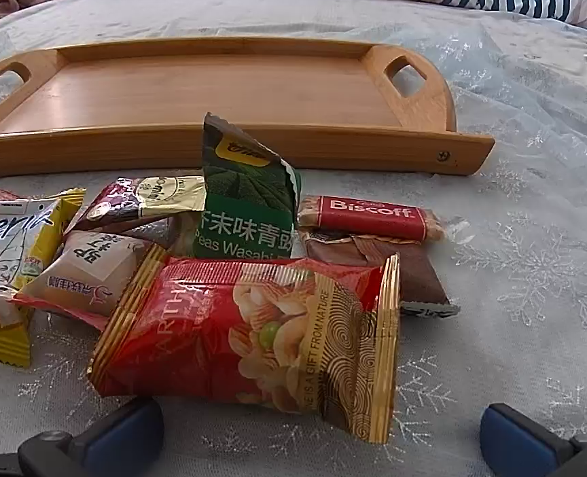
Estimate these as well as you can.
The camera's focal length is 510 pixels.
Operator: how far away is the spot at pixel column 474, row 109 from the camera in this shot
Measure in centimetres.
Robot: About 38.0 centimetres.
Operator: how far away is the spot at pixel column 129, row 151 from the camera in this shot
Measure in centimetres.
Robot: About 27.3 centimetres.
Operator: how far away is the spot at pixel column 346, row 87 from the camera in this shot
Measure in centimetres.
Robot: About 40.3 centimetres.
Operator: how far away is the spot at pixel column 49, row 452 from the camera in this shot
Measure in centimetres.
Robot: About 7.7 centimetres.
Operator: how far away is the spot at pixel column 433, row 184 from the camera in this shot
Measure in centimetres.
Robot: About 28.0 centimetres.
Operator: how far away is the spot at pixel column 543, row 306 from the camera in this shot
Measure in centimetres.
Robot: About 18.8 centimetres.
